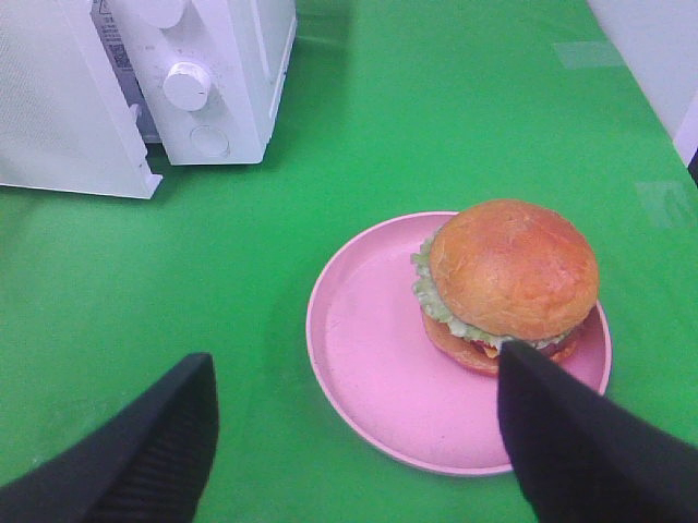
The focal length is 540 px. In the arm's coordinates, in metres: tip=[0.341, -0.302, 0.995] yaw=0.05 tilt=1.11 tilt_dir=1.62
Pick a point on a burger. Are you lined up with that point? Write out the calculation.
Burger: at (507, 280)
Going straight down, the gripper lands: below the image
Offset right in the image ≈ 0.100 m
Offset up in the image ≈ 0.147 m
Image right, in the arm's axes = (cos(yaw), sin(yaw)) = (cos(0.05), sin(0.05)) = (0.999, 0.050)
Image up, in the arm's axes = (-sin(yaw), cos(yaw)) = (-0.050, 0.999)
Move = offset right × image right + offset up × image up = 0.100 × (0.999, 0.050) + 0.147 × (-0.050, 0.999) = (0.093, 0.152) m
New position = tip + move = (0.341, -0.302) + (0.093, 0.152) = (0.434, -0.150) m
Length of the move = √(0.093² + 0.152²) = 0.178 m
Lined up (within 0.02 m)? 0.178 ≥ 0.02, so no
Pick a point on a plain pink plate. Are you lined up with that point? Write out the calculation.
Plain pink plate: at (366, 369)
Going straight down, the gripper lands: below the image
Offset right in the image ≈ 0.019 m
Offset up in the image ≈ 0.140 m
Image right, in the arm's axes = (cos(yaw), sin(yaw)) = (cos(0.05), sin(0.05)) = (0.999, 0.050)
Image up, in the arm's axes = (-sin(yaw), cos(yaw)) = (-0.050, 0.999)
Move = offset right × image right + offset up × image up = 0.019 × (0.999, 0.050) + 0.140 × (-0.050, 0.999) = (0.012, 0.141) m
New position = tip + move = (0.341, -0.302) + (0.012, 0.141) = (0.353, -0.161) m
Length of the move = √(0.012² + 0.141²) = 0.142 m
Lined up (within 0.02 m)? 0.142 ≥ 0.02, so no
